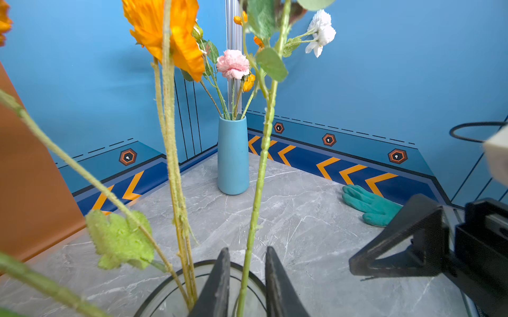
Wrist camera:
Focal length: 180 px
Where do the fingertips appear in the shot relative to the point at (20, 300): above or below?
Above

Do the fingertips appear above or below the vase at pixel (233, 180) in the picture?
Below

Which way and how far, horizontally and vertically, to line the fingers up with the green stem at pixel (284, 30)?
Right 2.2 centimeters; up 10.2 centimeters

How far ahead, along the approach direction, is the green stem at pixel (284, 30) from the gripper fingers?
5.5 centimeters

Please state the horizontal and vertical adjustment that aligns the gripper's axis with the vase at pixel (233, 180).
Left 3.4 centimeters; down 19.9 centimeters

